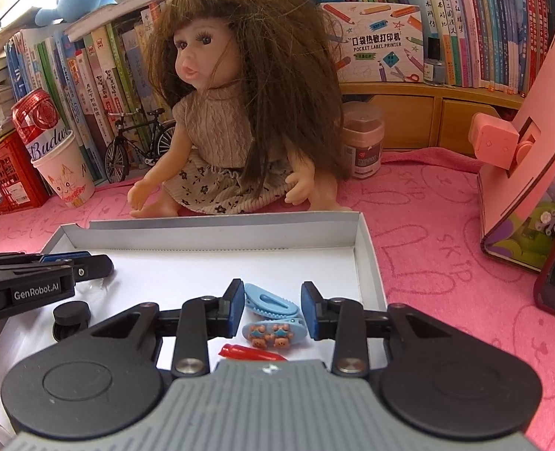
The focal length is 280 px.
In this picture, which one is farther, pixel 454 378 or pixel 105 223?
pixel 105 223

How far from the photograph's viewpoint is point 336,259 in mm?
202

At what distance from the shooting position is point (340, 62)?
0.26 meters

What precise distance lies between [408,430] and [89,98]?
459 mm

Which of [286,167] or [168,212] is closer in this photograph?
[286,167]

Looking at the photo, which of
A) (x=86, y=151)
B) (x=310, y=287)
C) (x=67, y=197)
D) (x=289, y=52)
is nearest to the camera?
(x=310, y=287)

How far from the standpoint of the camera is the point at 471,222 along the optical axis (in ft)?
0.70

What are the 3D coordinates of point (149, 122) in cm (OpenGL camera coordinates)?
(-17.2, 13.8, -32.8)

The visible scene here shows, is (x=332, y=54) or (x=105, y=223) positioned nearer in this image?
(x=105, y=223)

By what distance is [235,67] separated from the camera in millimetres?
194

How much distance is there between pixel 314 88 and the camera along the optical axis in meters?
0.20

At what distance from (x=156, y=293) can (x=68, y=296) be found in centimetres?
7.6

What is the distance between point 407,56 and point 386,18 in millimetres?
50

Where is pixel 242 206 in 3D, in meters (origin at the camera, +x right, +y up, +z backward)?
(-0.033, 0.017, -0.255)

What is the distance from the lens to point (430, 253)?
0.645 ft

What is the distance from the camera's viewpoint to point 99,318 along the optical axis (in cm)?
18.0

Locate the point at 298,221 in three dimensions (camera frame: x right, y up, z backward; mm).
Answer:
(15, 3, -201)

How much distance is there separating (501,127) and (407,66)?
0.15m

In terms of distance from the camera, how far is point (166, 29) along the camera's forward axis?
181 millimetres

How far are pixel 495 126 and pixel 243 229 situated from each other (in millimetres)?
219

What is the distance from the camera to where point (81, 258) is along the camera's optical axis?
168 mm

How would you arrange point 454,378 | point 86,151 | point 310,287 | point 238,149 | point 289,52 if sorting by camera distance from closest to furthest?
1. point 454,378
2. point 310,287
3. point 289,52
4. point 238,149
5. point 86,151

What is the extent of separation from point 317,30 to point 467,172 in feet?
0.77
